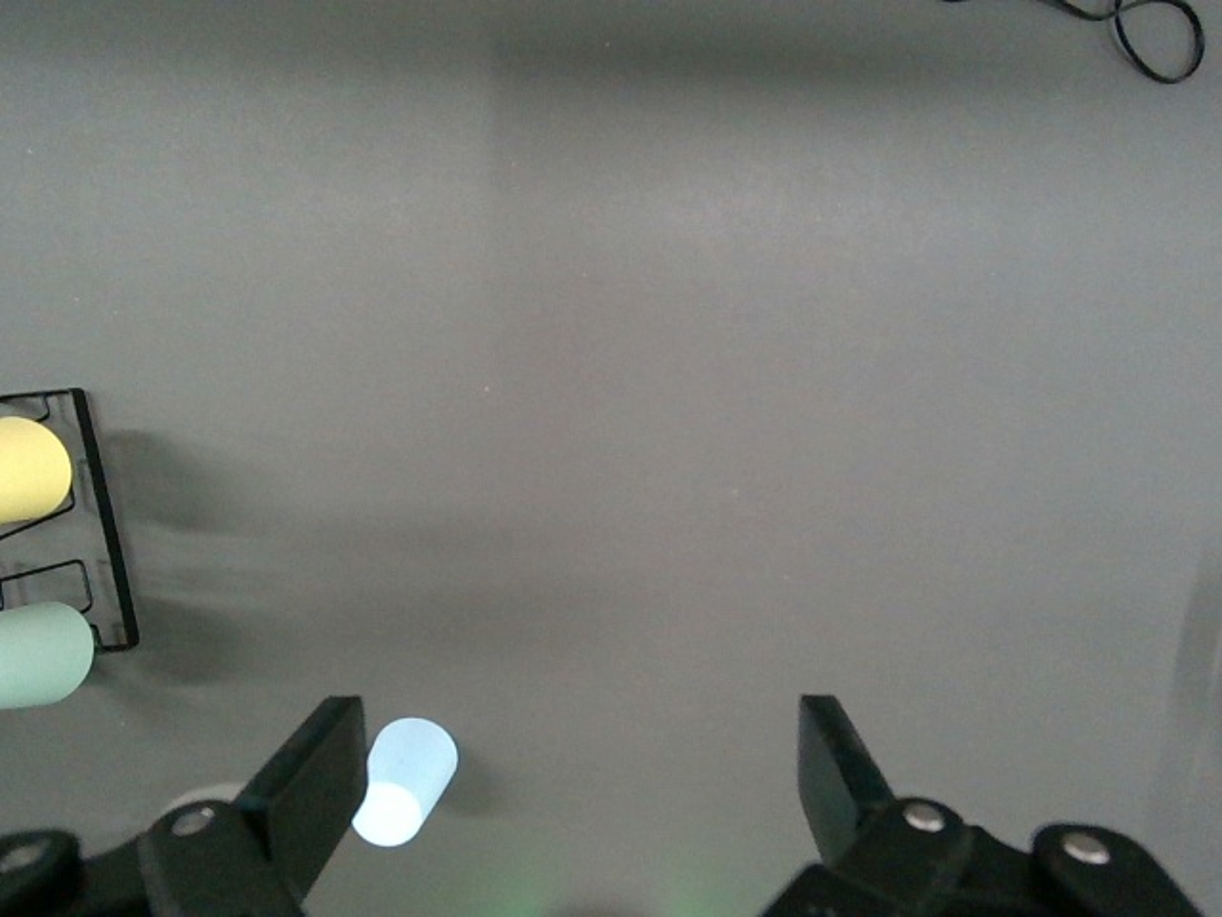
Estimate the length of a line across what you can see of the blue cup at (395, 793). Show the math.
True size ≈ 10.5 cm
Opposite edges: (372, 842), (432, 721)
Apparent size = √((432 - 372)² + (842 - 721)²) = 135 px
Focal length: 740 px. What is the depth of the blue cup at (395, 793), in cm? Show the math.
Depth = focal length · true size / apparent size = 740 · 10.5 / 135 = 57.6 cm
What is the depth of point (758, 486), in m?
0.604
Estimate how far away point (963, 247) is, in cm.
56.3
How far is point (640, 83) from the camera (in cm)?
54.1
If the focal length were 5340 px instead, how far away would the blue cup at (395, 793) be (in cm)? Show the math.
Depth = focal length · true size / apparent size = 5340 · 10.5 / 135 = 415.3 cm
